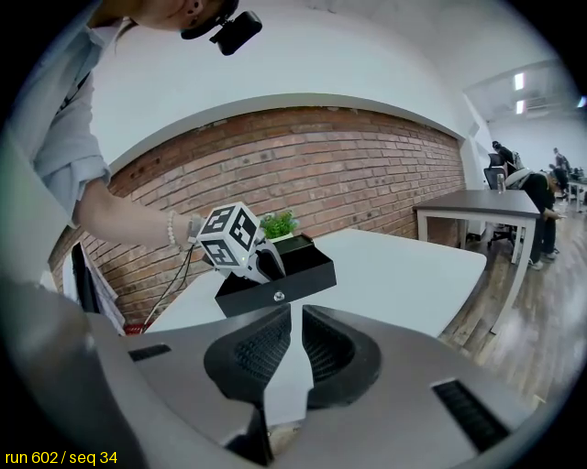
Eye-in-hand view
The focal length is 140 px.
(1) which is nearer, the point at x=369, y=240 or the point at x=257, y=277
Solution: point at x=257, y=277
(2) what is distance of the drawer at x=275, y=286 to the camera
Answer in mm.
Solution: 276
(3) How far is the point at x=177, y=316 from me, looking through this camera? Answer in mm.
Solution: 297
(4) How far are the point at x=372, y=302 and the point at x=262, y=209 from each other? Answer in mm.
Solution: 559
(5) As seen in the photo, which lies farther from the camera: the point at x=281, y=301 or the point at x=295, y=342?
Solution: point at x=281, y=301
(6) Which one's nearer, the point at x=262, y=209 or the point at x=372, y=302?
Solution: point at x=372, y=302
